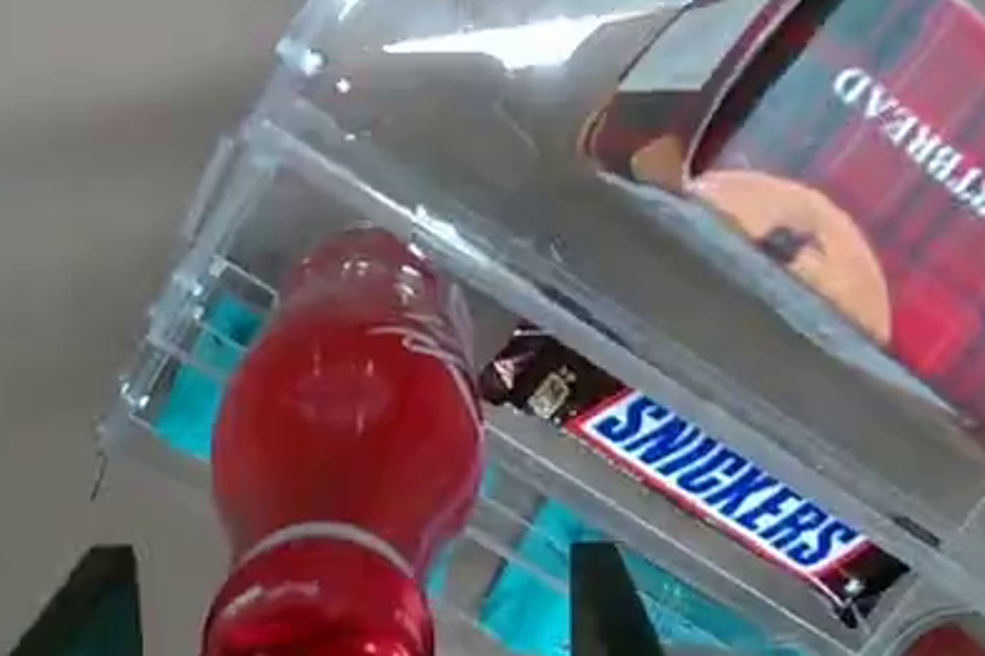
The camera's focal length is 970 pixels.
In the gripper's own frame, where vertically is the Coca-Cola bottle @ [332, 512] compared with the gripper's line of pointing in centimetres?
Up: 1.9 centimetres
